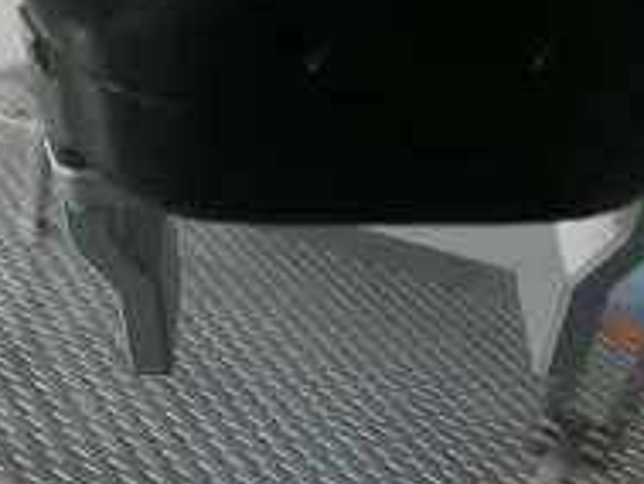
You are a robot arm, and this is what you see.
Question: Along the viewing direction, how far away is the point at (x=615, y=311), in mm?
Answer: 780 millimeters

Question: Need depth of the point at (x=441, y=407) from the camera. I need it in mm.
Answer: 608 millimeters

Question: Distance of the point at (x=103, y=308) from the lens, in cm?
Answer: 62.4 centimeters

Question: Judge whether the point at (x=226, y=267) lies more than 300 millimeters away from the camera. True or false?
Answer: true

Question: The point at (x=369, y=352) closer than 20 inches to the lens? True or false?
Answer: false

